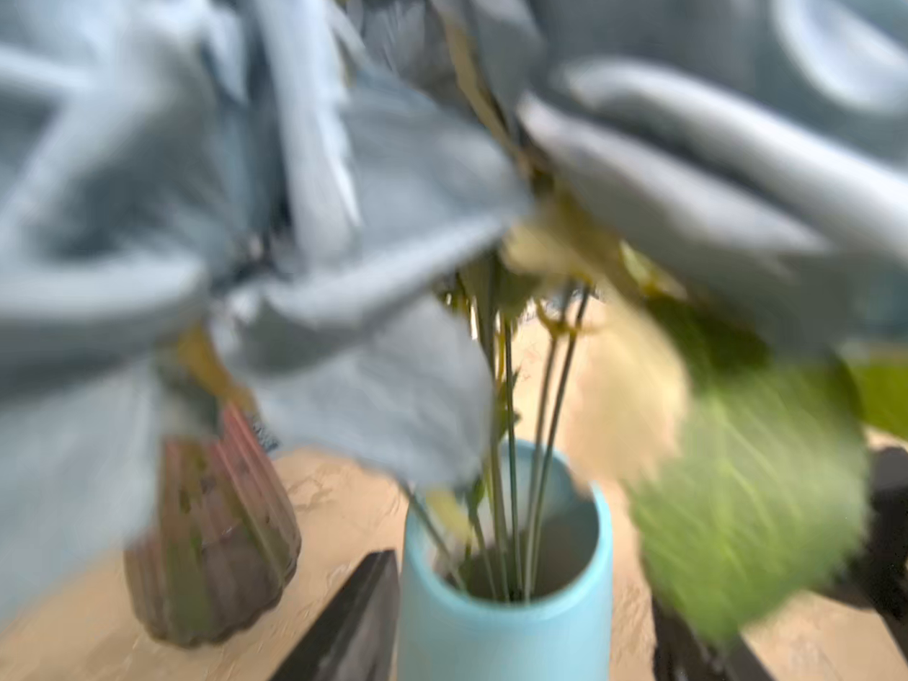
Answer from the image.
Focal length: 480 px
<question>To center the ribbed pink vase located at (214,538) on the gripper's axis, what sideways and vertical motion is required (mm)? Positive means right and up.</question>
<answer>-188, -173</answer>
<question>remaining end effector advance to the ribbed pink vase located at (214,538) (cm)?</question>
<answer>14.8</answer>
